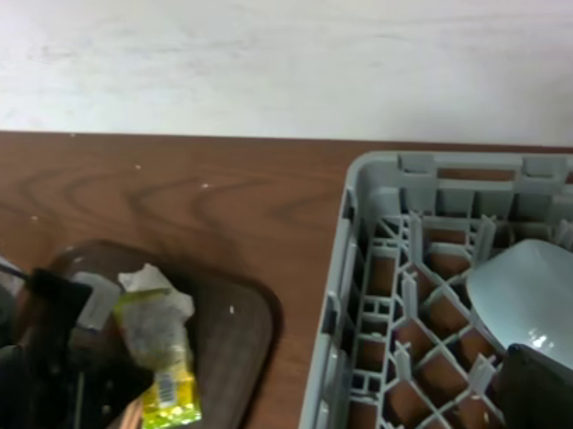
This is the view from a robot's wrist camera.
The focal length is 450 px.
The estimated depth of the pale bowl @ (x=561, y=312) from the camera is 273 mm.
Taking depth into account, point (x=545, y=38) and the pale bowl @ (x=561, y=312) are 229 mm apart.
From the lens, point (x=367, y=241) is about 429 mm away.
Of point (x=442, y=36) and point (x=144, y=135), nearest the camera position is point (x=442, y=36).
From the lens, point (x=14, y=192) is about 645 mm away.
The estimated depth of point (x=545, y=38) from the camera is 372 mm.
